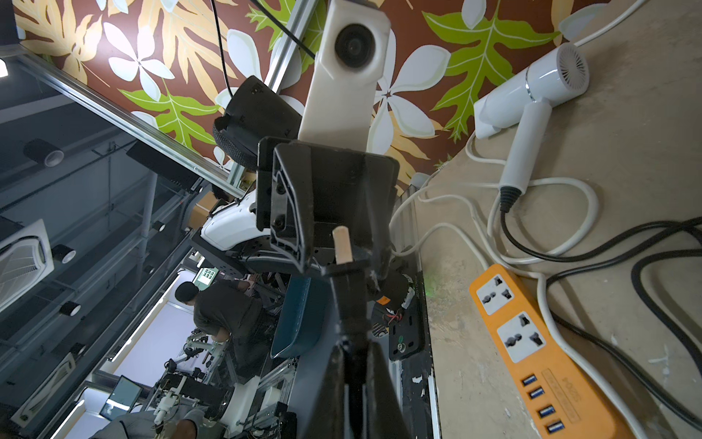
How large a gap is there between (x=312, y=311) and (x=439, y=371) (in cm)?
42.8

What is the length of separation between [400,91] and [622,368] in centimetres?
51.2

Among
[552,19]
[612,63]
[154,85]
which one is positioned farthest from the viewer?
[154,85]

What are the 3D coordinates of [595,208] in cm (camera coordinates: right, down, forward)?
(24.8, -1.0, 24.8)

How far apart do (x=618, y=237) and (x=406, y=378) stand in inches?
11.51

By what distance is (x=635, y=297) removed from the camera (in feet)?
0.652

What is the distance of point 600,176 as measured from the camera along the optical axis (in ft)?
0.873

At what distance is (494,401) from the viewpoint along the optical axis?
25.0 cm

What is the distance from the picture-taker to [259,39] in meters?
0.504

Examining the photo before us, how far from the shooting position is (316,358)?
2.121ft

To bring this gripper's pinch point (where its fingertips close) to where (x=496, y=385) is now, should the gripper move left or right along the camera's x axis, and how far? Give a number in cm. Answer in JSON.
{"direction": "right", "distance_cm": 15.2}

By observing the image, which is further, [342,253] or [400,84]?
[400,84]

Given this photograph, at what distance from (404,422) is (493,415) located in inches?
10.33

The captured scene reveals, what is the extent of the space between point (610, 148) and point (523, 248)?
0.452ft

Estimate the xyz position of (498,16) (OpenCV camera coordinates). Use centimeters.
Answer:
(27.0, -34.2, 44.6)

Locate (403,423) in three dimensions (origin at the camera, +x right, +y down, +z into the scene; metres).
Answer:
(0.014, 0.047, 0.061)

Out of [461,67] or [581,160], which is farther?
[461,67]

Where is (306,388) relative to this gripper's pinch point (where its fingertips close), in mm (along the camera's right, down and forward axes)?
(-107, 342, 517)

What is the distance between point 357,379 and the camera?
0.079 m

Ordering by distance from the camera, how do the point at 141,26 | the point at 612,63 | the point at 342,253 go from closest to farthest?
the point at 342,253
the point at 612,63
the point at 141,26

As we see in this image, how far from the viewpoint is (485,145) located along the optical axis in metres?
0.464

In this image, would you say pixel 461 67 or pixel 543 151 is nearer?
pixel 543 151

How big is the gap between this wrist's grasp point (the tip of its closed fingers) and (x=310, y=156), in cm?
11.4

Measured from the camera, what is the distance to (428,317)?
384mm

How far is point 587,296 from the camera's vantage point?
0.226 metres

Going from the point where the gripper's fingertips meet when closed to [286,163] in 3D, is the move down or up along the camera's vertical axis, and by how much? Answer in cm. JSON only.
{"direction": "up", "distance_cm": 8.0}
